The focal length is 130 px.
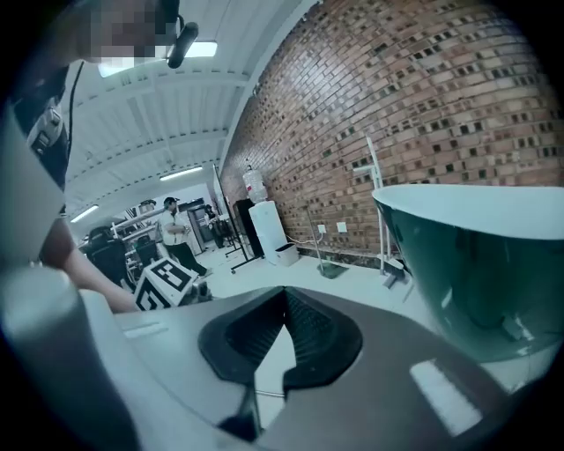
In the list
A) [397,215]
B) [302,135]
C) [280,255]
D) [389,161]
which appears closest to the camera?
[397,215]

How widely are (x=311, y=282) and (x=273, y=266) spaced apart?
2.355 ft

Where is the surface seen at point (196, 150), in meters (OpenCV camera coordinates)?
(-2.337, -1.926, 2.952)

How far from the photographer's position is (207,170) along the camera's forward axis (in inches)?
158.85

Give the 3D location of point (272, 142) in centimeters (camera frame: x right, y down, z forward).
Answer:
(-14.5, -99.1, 151.2)

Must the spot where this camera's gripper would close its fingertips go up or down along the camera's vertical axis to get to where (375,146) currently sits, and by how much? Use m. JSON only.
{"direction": "up", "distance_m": 0.546}

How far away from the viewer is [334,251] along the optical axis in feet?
4.283

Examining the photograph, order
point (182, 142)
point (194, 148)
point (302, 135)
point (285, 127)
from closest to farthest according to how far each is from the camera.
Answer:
point (302, 135), point (285, 127), point (182, 142), point (194, 148)

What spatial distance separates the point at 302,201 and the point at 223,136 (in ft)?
8.866

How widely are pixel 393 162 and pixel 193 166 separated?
4832 millimetres

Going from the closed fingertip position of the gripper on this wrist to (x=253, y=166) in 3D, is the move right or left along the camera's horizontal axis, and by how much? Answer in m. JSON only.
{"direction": "left", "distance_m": 0.513}

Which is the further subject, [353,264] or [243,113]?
[243,113]

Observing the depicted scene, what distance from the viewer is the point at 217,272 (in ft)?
7.125

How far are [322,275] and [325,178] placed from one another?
2.905ft

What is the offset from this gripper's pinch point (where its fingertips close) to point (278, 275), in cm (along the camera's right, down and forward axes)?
(-5.6, 56.1, 137.5)

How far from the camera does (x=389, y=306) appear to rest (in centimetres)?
59.2

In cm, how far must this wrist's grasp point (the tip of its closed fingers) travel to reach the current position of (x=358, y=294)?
98.2

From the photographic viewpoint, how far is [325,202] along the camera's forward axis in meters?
1.218

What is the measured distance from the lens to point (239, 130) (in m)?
2.117

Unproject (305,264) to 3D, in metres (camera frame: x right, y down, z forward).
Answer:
(0.246, 0.500, 1.518)

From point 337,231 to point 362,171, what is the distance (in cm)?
58.2

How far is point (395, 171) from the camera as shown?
667mm

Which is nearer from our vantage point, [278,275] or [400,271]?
[400,271]

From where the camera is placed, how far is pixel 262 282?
56.44 inches

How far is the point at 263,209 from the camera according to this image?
1.677 metres

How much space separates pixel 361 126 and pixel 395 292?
112.2 centimetres
